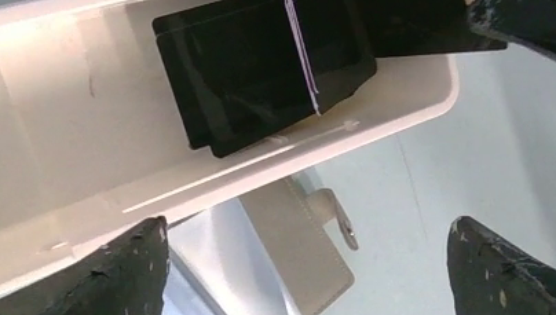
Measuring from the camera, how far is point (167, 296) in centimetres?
30.8

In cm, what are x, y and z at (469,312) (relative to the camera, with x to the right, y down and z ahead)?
(4.2, 3.4, 12.8)

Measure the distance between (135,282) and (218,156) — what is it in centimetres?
16.6

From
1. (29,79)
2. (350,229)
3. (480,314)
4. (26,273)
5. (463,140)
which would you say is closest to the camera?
(480,314)

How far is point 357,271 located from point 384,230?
0.031 metres

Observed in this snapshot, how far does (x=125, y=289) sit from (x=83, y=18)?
191mm

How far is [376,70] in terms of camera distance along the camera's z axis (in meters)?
0.333

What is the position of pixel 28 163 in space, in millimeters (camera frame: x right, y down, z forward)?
(-112, 2, 274)

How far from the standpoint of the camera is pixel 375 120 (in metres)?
0.291

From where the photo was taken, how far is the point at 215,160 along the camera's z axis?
0.947 ft

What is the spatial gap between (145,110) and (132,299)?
0.183 metres

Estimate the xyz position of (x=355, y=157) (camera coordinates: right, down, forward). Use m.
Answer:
(0.047, 0.000, 0.354)

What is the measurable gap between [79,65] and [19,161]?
0.051 metres

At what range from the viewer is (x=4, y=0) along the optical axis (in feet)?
0.867

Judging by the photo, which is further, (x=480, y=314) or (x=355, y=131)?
(x=355, y=131)

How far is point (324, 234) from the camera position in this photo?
342mm

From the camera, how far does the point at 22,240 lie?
263 mm

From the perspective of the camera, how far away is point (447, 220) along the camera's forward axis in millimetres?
393

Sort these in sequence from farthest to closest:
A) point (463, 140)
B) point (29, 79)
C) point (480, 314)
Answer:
point (463, 140) > point (29, 79) > point (480, 314)

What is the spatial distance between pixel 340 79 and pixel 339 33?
0.023 meters

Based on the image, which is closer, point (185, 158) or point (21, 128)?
point (21, 128)

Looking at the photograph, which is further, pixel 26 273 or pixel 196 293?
pixel 196 293

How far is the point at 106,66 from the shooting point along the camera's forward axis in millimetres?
283
